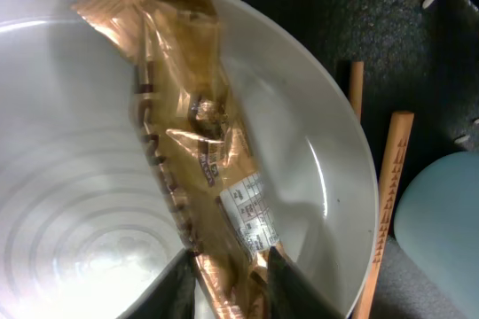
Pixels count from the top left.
(1) On which side, left or right, of the fingers is the plate at (x=57, y=178)? Reply in plain English.
Solution: Left, that's it.
(2) Tell me the sideways distance I'd have to cover to line up with the brown-gold wrapper at (x=208, y=168). Reply in plain English.
Solution: 0.6 cm left, more or less.
(3) how far sideways is the small white label at (x=248, y=211) from the tool tip
Reply in plain English.
Solution: 0.6 cm right, roughly.
(4) Approach-axis distance from fingertips to the plate at (x=57, y=178), please. Reply in plain English.
Solution: Roughly 0.8 cm ahead of the tips.
